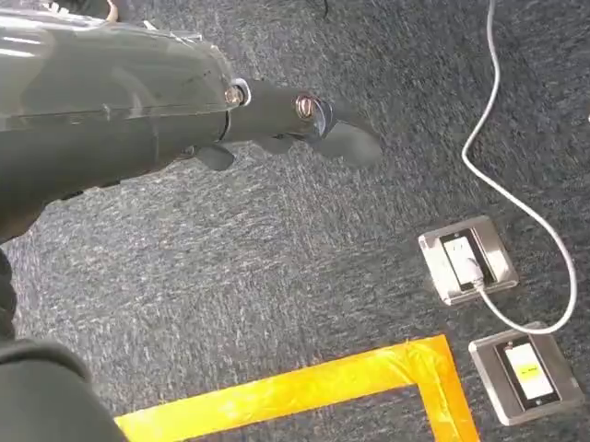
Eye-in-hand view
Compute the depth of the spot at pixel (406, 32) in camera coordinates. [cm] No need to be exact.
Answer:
Approximately 70 cm.
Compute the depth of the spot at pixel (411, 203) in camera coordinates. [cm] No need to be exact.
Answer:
Approximately 62 cm.
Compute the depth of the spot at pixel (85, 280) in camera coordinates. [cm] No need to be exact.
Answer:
Approximately 69 cm.
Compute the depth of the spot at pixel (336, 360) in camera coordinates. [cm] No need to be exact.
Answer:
Approximately 58 cm.
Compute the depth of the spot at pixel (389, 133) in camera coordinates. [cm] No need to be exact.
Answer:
Approximately 66 cm.
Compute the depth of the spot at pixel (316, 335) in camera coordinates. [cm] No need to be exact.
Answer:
Approximately 60 cm.
